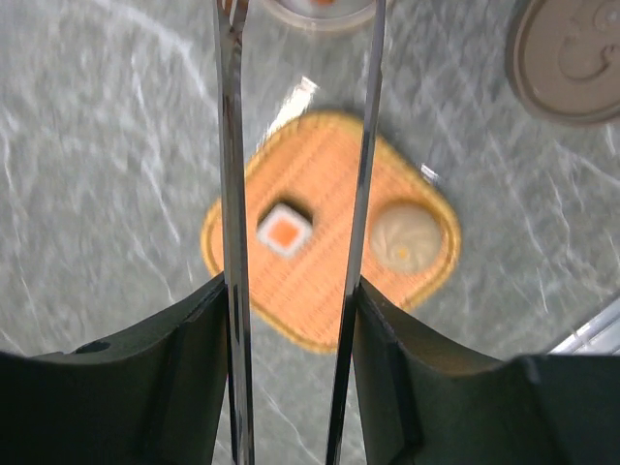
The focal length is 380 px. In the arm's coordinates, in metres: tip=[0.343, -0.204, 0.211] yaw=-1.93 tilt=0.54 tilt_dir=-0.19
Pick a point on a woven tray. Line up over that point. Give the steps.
Woven tray: at (306, 164)
Where the gripper would land: (325, 179)
Offset right in the image ≈ -0.017 m
Offset up in the image ≈ 0.014 m
Image right, in the arm's axes = (cos(yaw), sin(yaw)) = (cos(-1.93), sin(-1.93)) = (-0.352, -0.936)
Image up, in the arm's axes = (-sin(yaw), cos(yaw)) = (0.936, -0.352)
Move = offset right × image right + offset up × image up = -0.017 × (-0.352, -0.936) + 0.014 × (0.936, -0.352) = (0.019, 0.011) m
Target = tip + move = (0.343, -0.204) + (0.019, 0.011) = (0.362, -0.193) m
Distance to move = √(0.019² + 0.011²) = 0.022 m
Lined up already (within 0.02 m)? 0.022 ≥ 0.02, so no
